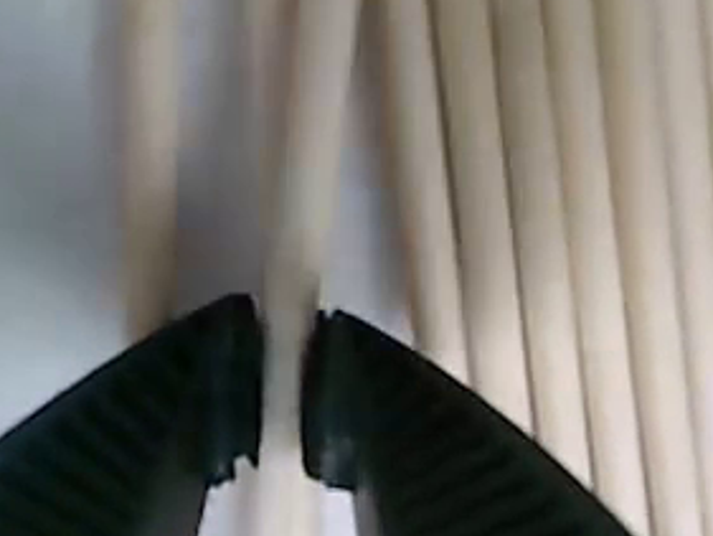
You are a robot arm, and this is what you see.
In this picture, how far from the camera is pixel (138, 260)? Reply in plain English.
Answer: Roughly 13.7 cm from the viewpoint.
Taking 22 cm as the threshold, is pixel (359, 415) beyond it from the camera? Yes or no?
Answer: no
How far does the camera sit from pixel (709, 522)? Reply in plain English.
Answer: Roughly 15.6 cm from the viewpoint.
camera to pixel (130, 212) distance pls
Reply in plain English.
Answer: I'd estimate 13.6 cm.
